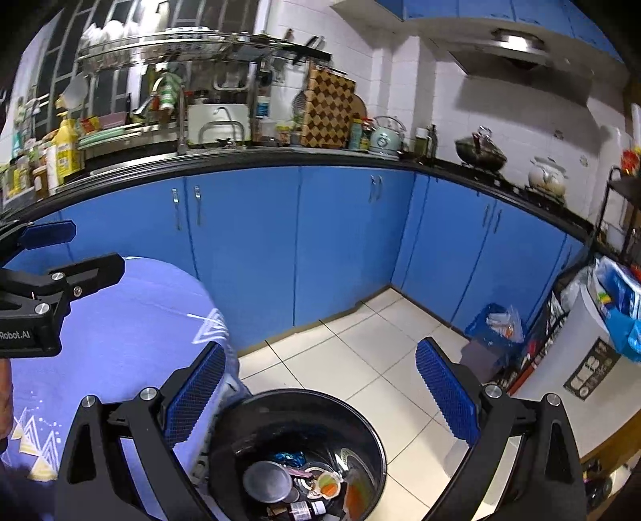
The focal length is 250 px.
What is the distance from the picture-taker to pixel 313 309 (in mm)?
1109

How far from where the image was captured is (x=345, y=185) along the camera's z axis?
878 millimetres

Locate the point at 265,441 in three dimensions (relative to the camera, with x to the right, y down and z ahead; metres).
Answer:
(-0.101, 0.307, 0.363)

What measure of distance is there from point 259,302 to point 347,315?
1.753 feet

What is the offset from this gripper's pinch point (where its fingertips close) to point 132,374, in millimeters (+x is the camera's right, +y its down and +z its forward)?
(-226, 85, 83)

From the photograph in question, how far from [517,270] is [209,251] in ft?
3.967

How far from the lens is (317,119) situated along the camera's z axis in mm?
1062

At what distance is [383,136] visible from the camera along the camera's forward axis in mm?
1250

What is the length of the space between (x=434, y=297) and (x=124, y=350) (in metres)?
1.349

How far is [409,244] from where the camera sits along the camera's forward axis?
1.306 metres

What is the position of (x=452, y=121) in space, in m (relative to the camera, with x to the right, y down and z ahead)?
(0.906, -1.038, 1.277)

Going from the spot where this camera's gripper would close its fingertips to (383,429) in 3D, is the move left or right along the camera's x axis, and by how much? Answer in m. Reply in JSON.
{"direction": "right", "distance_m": 0.221}

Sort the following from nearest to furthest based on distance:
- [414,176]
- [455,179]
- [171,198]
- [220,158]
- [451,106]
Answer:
[171,198] < [220,158] < [455,179] < [414,176] < [451,106]

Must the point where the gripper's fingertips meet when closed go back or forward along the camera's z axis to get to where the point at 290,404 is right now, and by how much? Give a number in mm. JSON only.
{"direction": "forward", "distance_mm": 184}

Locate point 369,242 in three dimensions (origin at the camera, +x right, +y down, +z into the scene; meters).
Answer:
(0.230, -0.140, 1.135)

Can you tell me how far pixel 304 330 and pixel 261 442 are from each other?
792mm

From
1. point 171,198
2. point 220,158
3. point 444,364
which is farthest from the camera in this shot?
point 220,158

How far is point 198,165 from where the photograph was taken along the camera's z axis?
1.765 feet

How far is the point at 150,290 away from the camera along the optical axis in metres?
0.351

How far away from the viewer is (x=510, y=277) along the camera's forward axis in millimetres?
865

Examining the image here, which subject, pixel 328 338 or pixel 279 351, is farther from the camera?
pixel 328 338

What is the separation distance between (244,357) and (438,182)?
3.960ft

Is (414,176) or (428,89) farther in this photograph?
(428,89)

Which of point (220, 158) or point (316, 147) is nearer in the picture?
point (220, 158)

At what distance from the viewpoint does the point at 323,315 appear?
1171mm

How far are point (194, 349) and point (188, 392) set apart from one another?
0.230 m

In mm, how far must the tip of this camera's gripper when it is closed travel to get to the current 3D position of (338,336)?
1037
